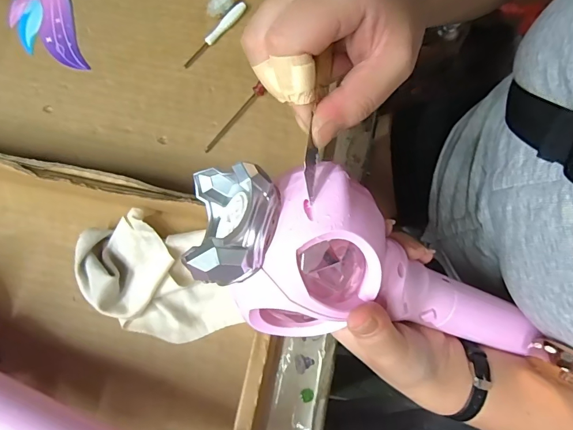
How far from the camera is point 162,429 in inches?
11.60

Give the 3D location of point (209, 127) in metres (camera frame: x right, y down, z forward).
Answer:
(-0.070, -0.079, 0.353)

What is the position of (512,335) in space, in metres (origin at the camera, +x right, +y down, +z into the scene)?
(0.167, 0.089, 0.287)

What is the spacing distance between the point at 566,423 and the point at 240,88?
1.201ft

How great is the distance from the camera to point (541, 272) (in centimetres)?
24.7

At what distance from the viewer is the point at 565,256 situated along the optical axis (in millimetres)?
232

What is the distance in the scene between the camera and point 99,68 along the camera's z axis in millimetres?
362

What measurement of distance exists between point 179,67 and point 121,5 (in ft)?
0.30

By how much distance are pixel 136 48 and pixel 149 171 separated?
12.3 centimetres

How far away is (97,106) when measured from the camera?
35.3 cm

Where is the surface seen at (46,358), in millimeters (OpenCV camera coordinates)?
(-189, 114, 307)

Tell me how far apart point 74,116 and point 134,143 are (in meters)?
0.06

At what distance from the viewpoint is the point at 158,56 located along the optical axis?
0.36 m

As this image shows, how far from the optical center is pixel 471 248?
1.172 feet

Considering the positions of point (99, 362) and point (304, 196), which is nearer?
point (304, 196)

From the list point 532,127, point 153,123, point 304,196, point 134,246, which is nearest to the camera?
point 304,196

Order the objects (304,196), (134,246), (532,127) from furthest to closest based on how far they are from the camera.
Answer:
1. (134,246)
2. (532,127)
3. (304,196)

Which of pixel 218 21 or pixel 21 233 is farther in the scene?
pixel 218 21

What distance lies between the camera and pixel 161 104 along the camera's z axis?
0.36 meters

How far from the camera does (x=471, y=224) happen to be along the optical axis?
35.6cm

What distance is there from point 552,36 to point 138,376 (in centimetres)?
37.7

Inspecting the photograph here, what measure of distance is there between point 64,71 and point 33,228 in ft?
0.48

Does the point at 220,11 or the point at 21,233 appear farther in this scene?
the point at 220,11
